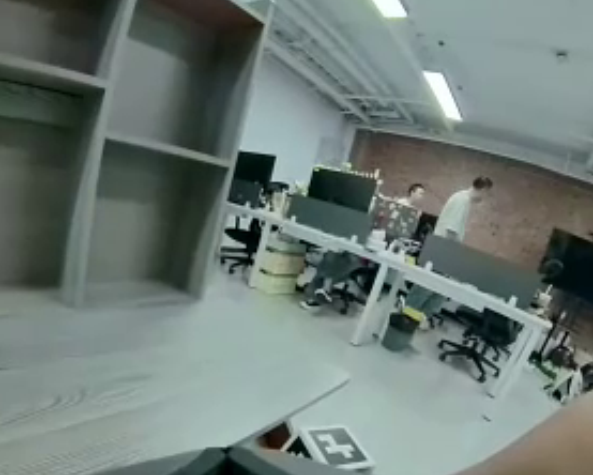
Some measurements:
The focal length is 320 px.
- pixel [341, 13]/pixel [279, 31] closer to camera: Pixel [341, 13].
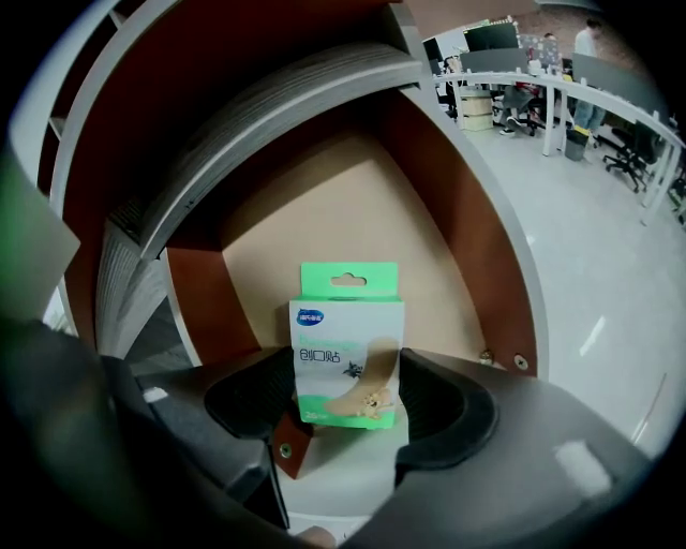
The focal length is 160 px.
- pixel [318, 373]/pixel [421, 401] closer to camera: Pixel [421, 401].
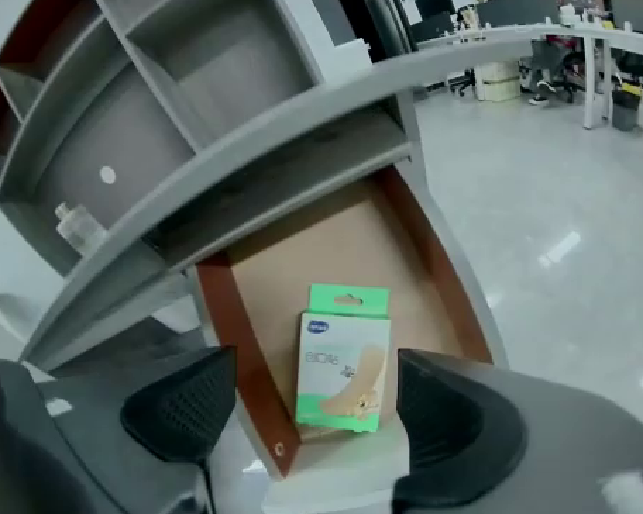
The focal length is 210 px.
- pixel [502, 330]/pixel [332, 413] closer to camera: Pixel [332, 413].
